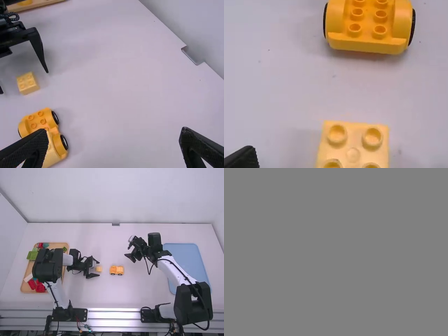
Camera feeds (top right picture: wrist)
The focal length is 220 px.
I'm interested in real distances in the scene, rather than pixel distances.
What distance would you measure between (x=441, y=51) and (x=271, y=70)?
0.123m

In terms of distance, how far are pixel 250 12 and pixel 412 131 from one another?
6.39 inches

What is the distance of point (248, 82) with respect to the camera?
0.482 feet

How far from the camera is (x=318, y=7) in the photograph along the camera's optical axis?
0.616 ft

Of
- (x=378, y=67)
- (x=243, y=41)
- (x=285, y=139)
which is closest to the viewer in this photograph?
(x=285, y=139)

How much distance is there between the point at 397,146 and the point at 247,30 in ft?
0.468

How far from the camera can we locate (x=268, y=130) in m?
0.127

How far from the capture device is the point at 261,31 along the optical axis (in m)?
0.174

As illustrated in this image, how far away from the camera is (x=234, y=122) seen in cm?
13.1

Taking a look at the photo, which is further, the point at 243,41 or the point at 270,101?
the point at 243,41

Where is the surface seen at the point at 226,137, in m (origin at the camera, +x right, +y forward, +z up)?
(-0.062, 0.126, -0.030)

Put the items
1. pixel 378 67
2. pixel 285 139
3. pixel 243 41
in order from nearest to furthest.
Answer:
pixel 285 139 → pixel 378 67 → pixel 243 41

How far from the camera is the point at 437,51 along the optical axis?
0.153 metres

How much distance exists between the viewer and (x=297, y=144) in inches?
4.79

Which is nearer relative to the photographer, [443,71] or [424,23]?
[443,71]

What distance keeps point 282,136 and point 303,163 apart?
20 millimetres

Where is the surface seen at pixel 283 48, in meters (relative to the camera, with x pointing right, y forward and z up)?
(-0.039, 0.163, 0.026)

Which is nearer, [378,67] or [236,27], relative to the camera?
[378,67]

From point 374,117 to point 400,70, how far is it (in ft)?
0.135

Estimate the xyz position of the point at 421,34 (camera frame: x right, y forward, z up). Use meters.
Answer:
(0.068, 0.164, 0.039)

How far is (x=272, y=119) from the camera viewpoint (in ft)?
0.430

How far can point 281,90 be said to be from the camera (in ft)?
0.465

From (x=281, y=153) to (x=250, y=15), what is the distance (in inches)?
4.87
